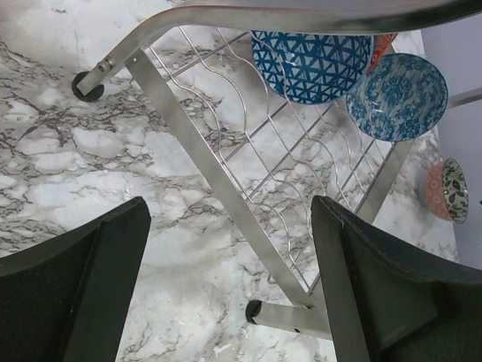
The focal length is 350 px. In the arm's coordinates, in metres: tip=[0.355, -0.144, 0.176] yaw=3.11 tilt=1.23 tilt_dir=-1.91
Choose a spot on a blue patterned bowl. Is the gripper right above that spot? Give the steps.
Blue patterned bowl: at (397, 103)
Where the gripper would land: (101, 224)
Offset right in the image: about 0.348 m
Offset up in the image: about 0.170 m
Image right, in the arm's axes = (cos(yaw), sin(yaw)) = (cos(3.11), sin(3.11)) = (-1.000, 0.032)
Image up, in the arm's axes = (-sin(yaw), cos(yaw)) = (-0.032, -1.000)
Move = offset right * image right + offset up * image up = 0.348 * (-1.000, 0.032) + 0.170 * (-0.032, -1.000) = (-0.353, -0.159) m
Target = tip + move = (0.355, -0.144) + (-0.353, -0.159) = (0.002, -0.303) m
Length of the move = sqrt((-0.353)^2 + (-0.159)^2) = 0.387 m
Lined up (within 0.02 m)? 0.387 >= 0.02, so no
